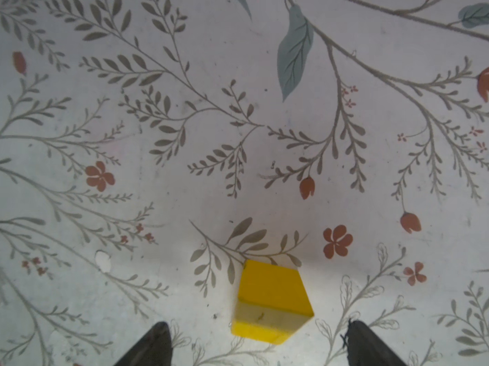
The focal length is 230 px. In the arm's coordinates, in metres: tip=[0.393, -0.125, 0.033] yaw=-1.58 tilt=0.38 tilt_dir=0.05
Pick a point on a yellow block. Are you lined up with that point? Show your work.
Yellow block: at (273, 307)
Going straight down, the gripper lands at: (260, 332)
Error right in the picture ~ 0.005 m
Error up in the picture ~ 0.015 m
Picture right, in the arm's axes = (cos(yaw), sin(yaw)) = (cos(-1.58), sin(-1.58)) = (-0.009, -1.000)
Picture up, in the arm's axes = (-sin(yaw), cos(yaw)) = (1.000, -0.009)
Move = error right * picture right + error up * picture up = 0.005 * (-0.009, -1.000) + 0.015 * (1.000, -0.009) = (0.015, -0.005) m
New position = tip + move = (0.393, -0.125) + (0.015, -0.005) = (0.408, -0.130) m
Distance to move = sqrt(0.015**2 + (-0.005)**2) = 0.016 m
Lined up (within 0.02 m)? 0.016 < 0.02, so yes
